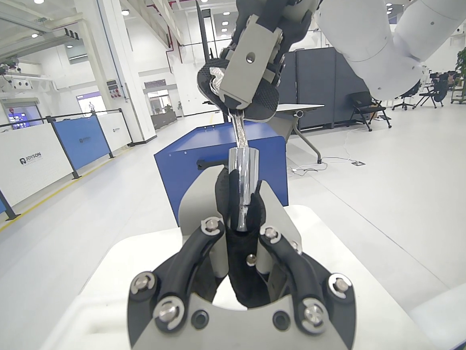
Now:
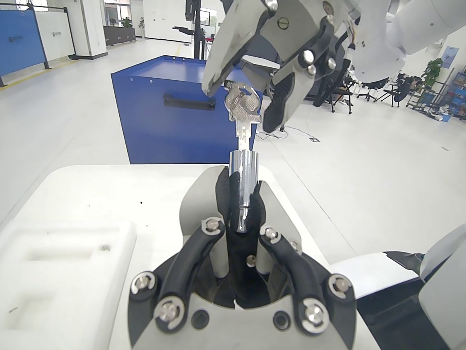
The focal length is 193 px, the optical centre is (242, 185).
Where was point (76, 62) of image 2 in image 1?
[134, 148]
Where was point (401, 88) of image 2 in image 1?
[438, 87]
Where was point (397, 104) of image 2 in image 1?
[440, 103]
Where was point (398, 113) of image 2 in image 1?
[445, 112]
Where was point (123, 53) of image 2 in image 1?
[168, 133]
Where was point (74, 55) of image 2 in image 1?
[131, 143]
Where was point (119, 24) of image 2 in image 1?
[163, 111]
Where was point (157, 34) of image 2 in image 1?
[193, 111]
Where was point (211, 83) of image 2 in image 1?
moved
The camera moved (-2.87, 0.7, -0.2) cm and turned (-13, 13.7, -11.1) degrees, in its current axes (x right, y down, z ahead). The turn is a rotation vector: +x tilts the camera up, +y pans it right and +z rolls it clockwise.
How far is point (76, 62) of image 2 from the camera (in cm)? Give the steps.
In image 1: (134, 148)
Lens distortion: too large to triangulate
Depth by eye ≈ 427.5 cm
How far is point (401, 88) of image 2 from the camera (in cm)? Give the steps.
In image 1: (438, 87)
Lens distortion: too large to triangulate
Depth by eye ≈ 507.0 cm
